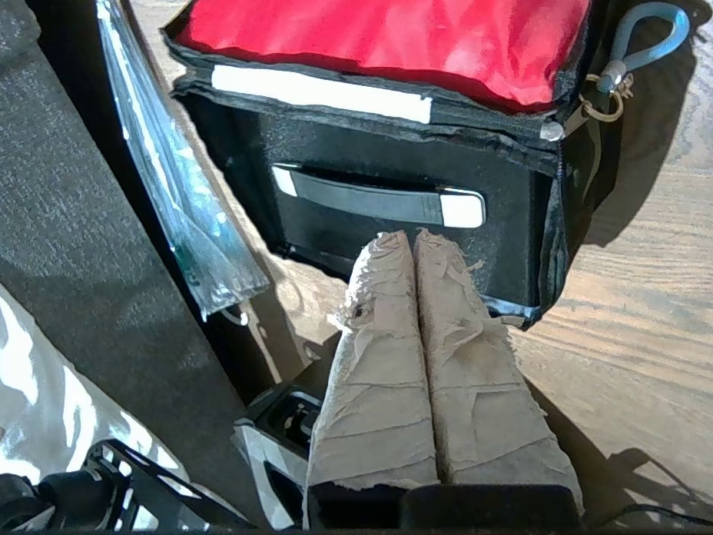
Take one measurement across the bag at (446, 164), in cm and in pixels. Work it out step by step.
Physical size ~ 33.0 cm
Opposite edges: (215, 164), (617, 164)
Size in the image = 617 - 215 = 402 px
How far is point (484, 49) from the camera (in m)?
0.252
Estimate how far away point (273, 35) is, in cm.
31.0
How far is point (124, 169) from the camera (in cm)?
78.2
